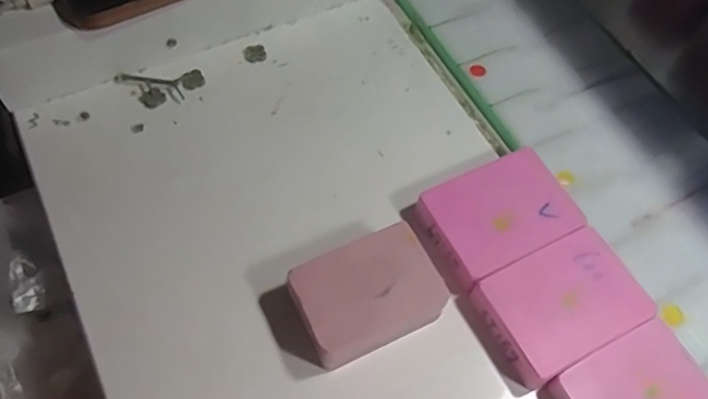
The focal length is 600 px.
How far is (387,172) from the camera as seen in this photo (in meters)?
0.361

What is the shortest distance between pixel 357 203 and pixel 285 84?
0.099 meters

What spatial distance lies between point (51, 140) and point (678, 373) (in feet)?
1.203

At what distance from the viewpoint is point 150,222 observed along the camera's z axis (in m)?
0.338

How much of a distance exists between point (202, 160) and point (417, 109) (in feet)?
0.453

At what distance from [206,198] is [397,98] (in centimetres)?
13.7

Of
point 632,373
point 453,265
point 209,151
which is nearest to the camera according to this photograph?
point 632,373

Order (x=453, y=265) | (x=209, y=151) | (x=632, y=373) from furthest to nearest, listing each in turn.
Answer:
(x=209, y=151)
(x=453, y=265)
(x=632, y=373)

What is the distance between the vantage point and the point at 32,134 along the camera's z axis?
36.7 centimetres

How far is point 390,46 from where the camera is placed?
1.363 ft

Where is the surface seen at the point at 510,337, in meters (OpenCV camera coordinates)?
(0.078, 0.069, 0.294)

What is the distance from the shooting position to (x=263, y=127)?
37.4 cm

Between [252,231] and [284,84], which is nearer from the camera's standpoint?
[252,231]

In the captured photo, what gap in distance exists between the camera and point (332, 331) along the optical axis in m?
0.278

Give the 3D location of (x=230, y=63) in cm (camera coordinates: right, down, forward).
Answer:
(-8.1, -8.8, 39.9)

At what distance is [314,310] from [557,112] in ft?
0.686

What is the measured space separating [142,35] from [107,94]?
0.145 ft

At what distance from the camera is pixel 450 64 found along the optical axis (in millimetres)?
409

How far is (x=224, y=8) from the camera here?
1.261 feet

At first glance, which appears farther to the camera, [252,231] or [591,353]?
[252,231]

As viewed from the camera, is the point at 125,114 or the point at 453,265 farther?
the point at 125,114

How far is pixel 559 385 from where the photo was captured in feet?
0.934

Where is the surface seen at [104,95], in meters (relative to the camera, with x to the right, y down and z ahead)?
(-0.156, -0.065, 0.384)
